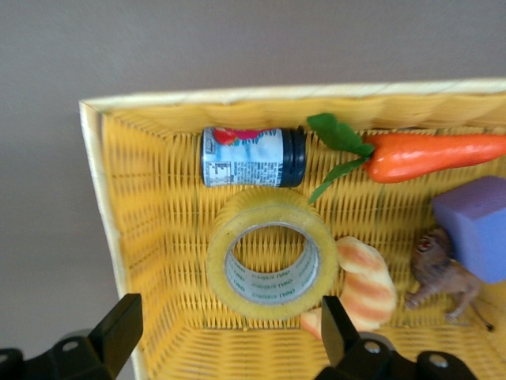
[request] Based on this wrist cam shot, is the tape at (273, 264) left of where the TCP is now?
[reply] No
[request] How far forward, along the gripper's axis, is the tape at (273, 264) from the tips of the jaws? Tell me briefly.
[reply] 15.0 cm or so.
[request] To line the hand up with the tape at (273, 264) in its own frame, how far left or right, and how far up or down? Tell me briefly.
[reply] It's 3.2 cm right and 3.3 cm down.
